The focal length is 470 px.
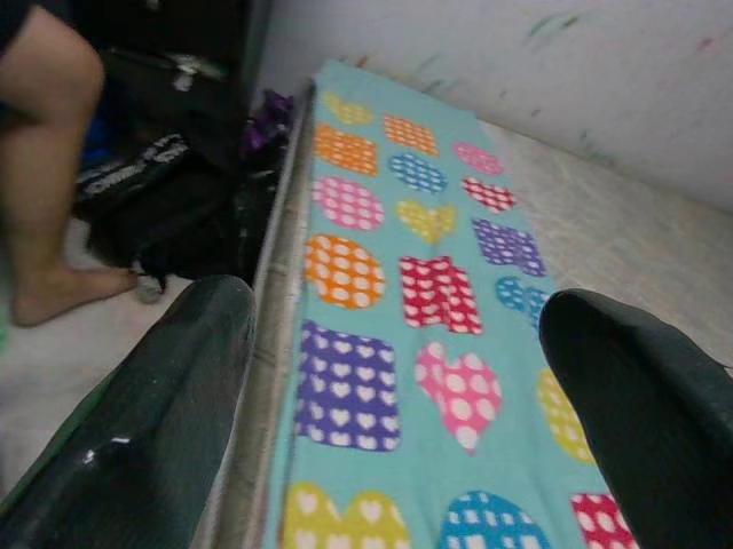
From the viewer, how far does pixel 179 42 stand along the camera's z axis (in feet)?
2.923

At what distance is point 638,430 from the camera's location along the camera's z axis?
71 mm

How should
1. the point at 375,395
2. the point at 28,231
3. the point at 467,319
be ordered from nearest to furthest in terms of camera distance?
the point at 375,395, the point at 467,319, the point at 28,231

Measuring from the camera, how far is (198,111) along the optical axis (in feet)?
3.287

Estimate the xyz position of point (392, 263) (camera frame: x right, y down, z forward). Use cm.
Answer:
(3.2, -1.8, 69.7)

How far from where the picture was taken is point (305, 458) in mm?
427

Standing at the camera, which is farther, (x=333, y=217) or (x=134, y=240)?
(x=134, y=240)

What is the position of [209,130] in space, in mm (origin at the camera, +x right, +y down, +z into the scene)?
(-358, -321, 1026)

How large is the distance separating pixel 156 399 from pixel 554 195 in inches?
47.88

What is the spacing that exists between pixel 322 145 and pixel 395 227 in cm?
23.2

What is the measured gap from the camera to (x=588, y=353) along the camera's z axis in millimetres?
86

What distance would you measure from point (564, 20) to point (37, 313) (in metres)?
1.422

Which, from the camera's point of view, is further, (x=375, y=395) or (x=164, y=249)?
(x=164, y=249)

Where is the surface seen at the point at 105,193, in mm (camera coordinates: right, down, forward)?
(-577, -179, 1009)

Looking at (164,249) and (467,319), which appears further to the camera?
(164,249)

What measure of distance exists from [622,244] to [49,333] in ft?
4.023

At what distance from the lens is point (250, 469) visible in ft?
1.393

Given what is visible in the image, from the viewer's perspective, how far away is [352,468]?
439mm

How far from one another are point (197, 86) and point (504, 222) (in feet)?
2.262

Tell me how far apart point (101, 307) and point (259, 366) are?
591mm

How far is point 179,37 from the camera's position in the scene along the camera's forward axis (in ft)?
2.900

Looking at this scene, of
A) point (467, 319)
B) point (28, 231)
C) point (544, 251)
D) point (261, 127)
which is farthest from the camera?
point (261, 127)

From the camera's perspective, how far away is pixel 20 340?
0.849 meters
